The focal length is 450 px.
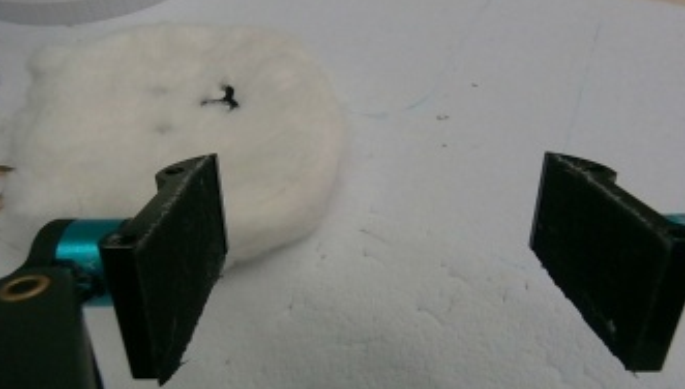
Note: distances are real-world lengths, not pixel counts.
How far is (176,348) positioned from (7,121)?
211 mm

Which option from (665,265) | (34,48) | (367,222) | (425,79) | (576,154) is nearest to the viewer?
(665,265)

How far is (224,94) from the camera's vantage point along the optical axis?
205mm

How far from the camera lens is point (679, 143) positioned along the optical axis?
212mm

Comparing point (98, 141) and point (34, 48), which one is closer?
point (98, 141)

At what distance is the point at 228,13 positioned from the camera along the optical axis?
29.5cm

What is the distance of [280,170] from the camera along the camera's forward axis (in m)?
0.17

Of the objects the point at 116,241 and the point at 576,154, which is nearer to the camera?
the point at 116,241

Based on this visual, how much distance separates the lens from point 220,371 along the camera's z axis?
144mm

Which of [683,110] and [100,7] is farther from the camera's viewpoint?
[100,7]

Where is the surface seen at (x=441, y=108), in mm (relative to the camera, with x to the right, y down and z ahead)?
(51, -44, 230)

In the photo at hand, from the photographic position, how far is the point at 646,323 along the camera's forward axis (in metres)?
0.07

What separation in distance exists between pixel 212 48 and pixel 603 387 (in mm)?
212

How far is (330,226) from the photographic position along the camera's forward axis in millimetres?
182

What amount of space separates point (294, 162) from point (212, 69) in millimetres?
72

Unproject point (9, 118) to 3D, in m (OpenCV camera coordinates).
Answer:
(-0.169, -0.038, 0.228)

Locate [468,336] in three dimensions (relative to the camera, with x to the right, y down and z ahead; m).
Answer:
(0.043, 0.048, 0.152)

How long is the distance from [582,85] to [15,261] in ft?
0.91

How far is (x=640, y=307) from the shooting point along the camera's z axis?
0.08 m

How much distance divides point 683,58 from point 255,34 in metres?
0.24

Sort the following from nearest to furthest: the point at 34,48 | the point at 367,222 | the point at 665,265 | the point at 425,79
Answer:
the point at 665,265
the point at 367,222
the point at 425,79
the point at 34,48

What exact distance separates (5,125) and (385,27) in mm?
215

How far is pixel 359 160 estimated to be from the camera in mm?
207
